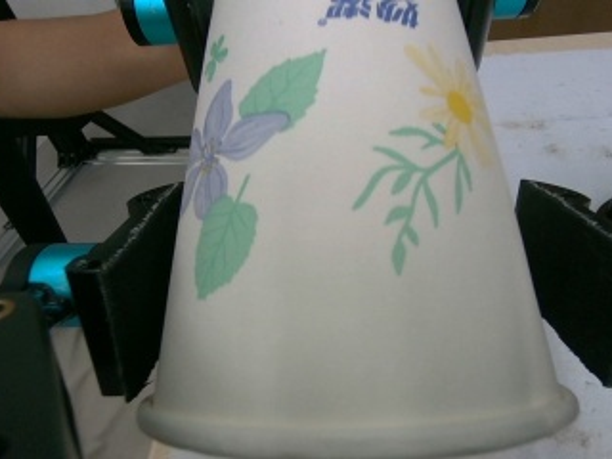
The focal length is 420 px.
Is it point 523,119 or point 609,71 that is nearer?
point 523,119

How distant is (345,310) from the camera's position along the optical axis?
0.056 meters

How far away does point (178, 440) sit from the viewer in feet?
0.197

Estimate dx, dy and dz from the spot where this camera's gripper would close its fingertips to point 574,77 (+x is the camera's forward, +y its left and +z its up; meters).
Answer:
(0.272, -0.243, 0.151)

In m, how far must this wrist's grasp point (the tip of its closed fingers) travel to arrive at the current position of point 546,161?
0.261

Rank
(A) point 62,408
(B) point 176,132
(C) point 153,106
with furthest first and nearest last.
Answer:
(C) point 153,106 > (B) point 176,132 > (A) point 62,408

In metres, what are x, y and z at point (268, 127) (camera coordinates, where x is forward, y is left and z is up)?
(0.063, 0.006, 0.015)

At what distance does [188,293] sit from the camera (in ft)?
0.222

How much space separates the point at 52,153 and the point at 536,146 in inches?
77.23

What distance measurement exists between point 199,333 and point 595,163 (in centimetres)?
33.2

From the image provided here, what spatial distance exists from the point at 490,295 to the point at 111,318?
0.060m

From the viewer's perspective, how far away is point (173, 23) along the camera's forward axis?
0.301 ft

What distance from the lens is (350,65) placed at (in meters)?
0.061

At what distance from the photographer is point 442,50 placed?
0.216 feet

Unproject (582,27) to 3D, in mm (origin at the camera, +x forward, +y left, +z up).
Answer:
(1576, -1079, 788)

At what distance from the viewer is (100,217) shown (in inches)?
56.77

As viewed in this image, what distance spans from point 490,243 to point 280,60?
43mm

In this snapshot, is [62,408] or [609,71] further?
[609,71]

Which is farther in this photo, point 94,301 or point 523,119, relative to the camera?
point 523,119

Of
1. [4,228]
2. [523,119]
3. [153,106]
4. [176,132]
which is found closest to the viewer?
[523,119]

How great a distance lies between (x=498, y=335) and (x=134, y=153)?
5.975ft

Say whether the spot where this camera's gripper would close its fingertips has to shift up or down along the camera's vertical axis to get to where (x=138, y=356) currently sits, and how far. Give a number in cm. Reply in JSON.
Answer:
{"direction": "down", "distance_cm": 1.7}

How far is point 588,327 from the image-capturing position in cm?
7.7

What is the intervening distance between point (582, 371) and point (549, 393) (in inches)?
6.57

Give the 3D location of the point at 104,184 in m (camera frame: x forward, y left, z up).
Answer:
(1.577, 0.755, 0.169)

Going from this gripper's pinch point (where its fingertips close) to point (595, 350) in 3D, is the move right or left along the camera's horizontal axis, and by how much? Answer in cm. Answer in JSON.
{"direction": "right", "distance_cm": 4.2}

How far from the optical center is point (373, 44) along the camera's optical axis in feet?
0.203
